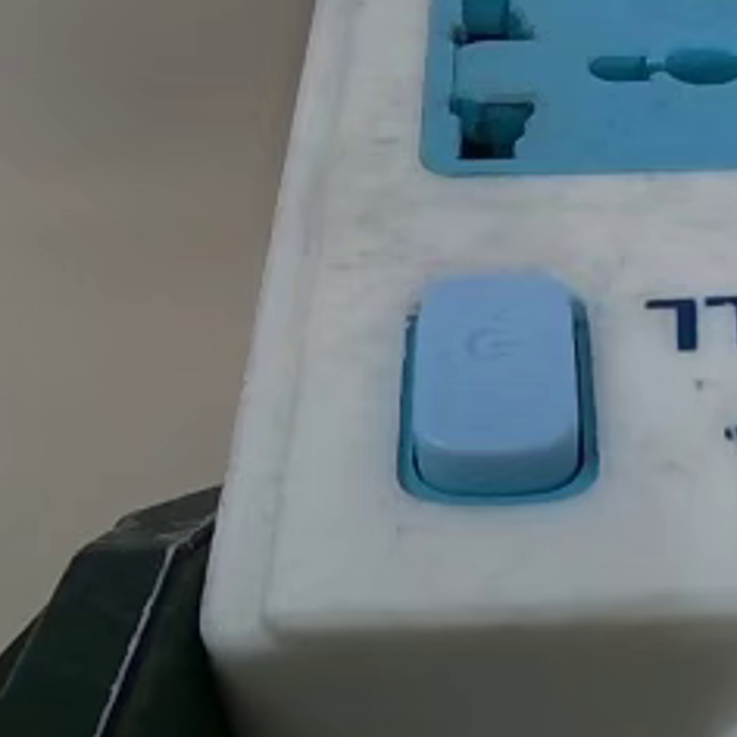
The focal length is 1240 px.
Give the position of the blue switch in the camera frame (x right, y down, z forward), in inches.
(-0.1, -0.2, 3.2)
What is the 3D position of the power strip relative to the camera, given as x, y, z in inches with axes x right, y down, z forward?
(0.3, 0.2, 3.0)
